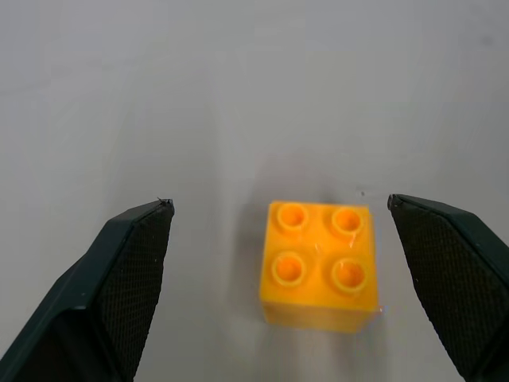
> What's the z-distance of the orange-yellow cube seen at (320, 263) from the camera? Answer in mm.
Approx. 97 mm.
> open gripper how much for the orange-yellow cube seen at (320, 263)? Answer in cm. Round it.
Approx. 3 cm.
